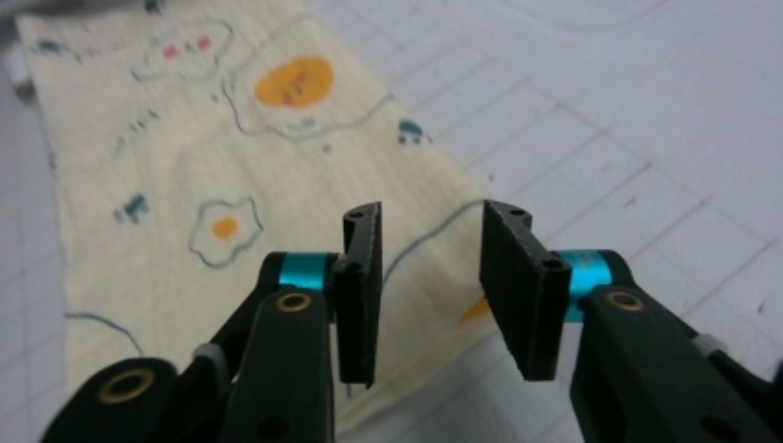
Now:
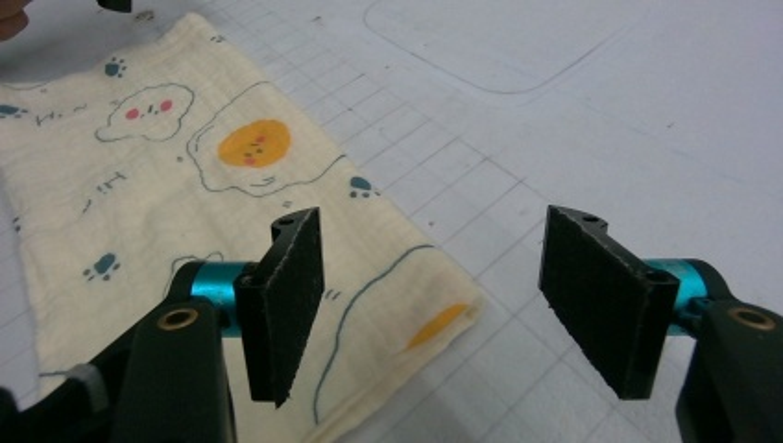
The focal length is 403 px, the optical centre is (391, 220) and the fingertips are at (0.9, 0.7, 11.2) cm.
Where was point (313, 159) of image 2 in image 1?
[357, 100]
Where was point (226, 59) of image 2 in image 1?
out of view
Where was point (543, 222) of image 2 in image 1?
[628, 181]
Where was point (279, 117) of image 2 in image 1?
[322, 53]
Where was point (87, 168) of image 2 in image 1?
[122, 107]
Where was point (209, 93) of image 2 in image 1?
[249, 29]
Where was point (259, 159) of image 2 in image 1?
[298, 100]
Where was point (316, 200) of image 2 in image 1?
[360, 145]
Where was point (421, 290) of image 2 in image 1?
[477, 253]
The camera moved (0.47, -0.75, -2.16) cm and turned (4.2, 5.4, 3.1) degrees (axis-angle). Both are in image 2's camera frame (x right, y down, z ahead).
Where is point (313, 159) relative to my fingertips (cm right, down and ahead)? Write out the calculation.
In image 1: (357, 100)
Lens distortion: small
Corrected for the turn = (357, 100) rotated by (-4.2, -5.4, -3.1) degrees = (314, 133)
Disparity in y = 133 - 159 = -26 px
Pixels from centre = 133 - 220 = -87 px
Depth = (focal length · move down - pixels from centre · move ahead) / disparity = (403 · (-0.75) - (-87) · (-2.16)) / (-26) = (-302.25 - 187.92) / (-26) = -490.17 / (-26) = 18.9 cm
Right of the camera = (x - centre x) · depth / focal length = (313 - 391) · 18.9 / 403 = -3.7 cm
Down from the camera = (y - centre y) · depth / focal length = (159 - 220) · 18.9 / 403 = -2.9 cm
Offset = (right, down, depth) - fingertips = (-3.7, -2.9, 18.9) - (0.9, 0.7, 11.2) = (-4.6, -3.6, 7.7) cm
Would the fingertips close on that exact spot? no
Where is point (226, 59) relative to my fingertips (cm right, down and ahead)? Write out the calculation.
In image 1: out of view, so can't triangulate
Estimated depth ≈ 24.3 cm
Right of the camera = (x - centre x) · depth / focal length = (226 - 391) · 24.3 / 403 = -9.9 cm
Down from the camera = (y - centre y) · depth / focal length = (59 - 220) · 24.3 / 403 = -9.7 cm
Offset = (right, down, depth) - fingertips = (-9.9, -9.7, 24.3) - (0.9, 0.7, 11.2) = (-10.8, -10.4, 13.1) cm
Would the fingertips close on that exact spot? no
